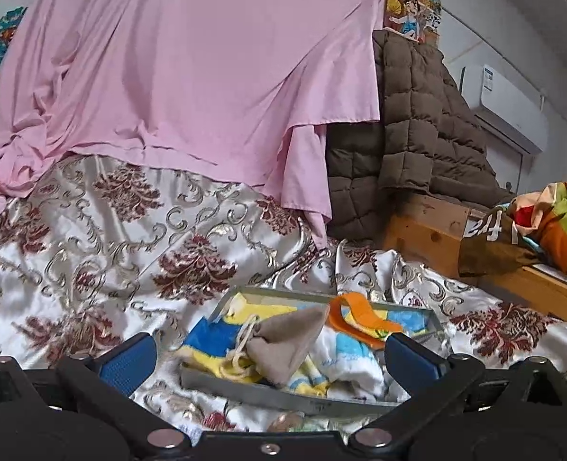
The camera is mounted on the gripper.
true distance the spot at column 431, row 224 to the spot at column 236, row 182 (cm) = 50.0
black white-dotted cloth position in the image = black white-dotted cloth not visible
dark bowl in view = nope
shallow grey tray (x, y) = column 266, row 393
the spot at column 271, row 134 observed depth (cm) = 112.8
the beige drawstring pouch distance to camera (cm) = 41.8
